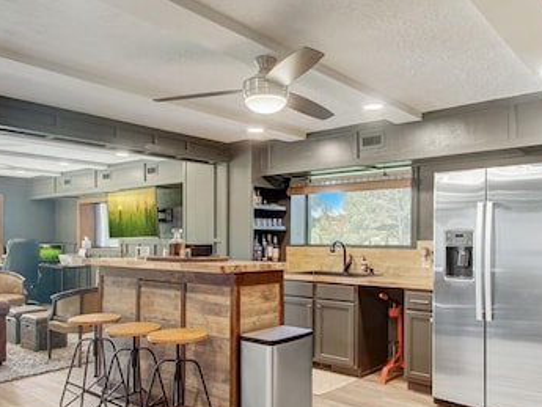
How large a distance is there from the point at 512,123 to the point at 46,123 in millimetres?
4099

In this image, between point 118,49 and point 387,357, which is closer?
point 118,49

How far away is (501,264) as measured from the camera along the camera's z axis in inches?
140

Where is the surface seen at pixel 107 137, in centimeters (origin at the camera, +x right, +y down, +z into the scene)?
(-166, -66, 501)

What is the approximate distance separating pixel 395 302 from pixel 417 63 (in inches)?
103

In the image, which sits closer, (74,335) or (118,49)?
(118,49)

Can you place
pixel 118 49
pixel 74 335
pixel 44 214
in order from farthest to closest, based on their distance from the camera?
pixel 44 214 > pixel 74 335 > pixel 118 49

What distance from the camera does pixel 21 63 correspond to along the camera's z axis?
3276 mm

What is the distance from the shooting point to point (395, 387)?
14.3ft

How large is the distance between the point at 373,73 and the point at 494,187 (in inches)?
49.8

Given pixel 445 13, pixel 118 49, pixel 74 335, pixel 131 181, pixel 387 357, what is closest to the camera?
pixel 445 13

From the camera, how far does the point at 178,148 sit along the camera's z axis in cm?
564

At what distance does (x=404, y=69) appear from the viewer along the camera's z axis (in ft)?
11.4

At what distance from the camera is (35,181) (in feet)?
32.5

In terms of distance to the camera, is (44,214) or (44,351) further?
(44,214)

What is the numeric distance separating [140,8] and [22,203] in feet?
28.6

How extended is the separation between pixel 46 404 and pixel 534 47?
438 cm

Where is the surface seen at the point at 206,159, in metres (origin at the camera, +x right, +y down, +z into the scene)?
(-0.78, -0.52, 5.97)

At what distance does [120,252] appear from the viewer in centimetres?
838

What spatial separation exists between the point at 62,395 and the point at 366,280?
9.71 feet

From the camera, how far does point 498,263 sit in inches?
140

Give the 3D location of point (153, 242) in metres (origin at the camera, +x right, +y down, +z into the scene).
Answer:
(-1.87, 0.64, 7.70)

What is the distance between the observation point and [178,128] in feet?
17.6
